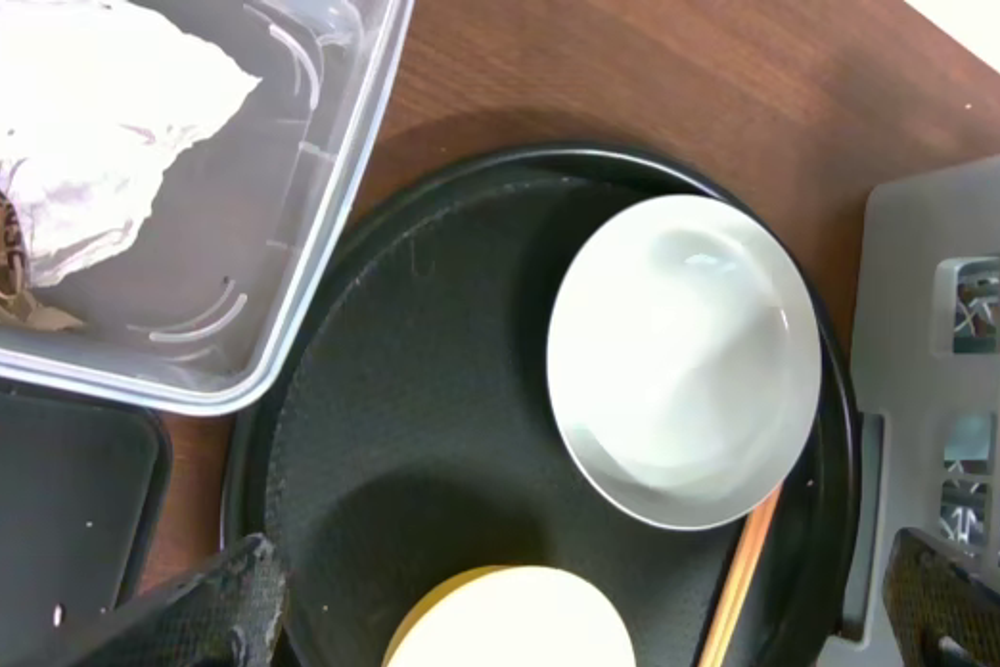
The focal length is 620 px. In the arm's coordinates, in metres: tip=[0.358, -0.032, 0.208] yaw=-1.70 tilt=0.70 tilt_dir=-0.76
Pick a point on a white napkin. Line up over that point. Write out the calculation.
White napkin: at (110, 89)
Going straight down, the gripper lands at: (380, 454)
Error right in the image: about -0.105 m
Error up in the image: about 0.137 m
Image right, in the arm's axes = (cos(yaw), sin(yaw)) = (cos(-1.70), sin(-1.70)) = (-0.129, -0.992)
Image up, in the arm's axes = (-sin(yaw), cos(yaw)) = (0.992, -0.129)
Move = error right * image right + error up * image up = -0.105 * (-0.129, -0.992) + 0.137 * (0.992, -0.129) = (0.149, 0.086) m
New position = tip + move = (0.358, -0.032) + (0.149, 0.086) = (0.507, 0.054) m
Distance to move = sqrt(0.149^2 + 0.086^2) = 0.172 m
Lined up before the move (within 0.02 m)? 0.172 >= 0.02, so no
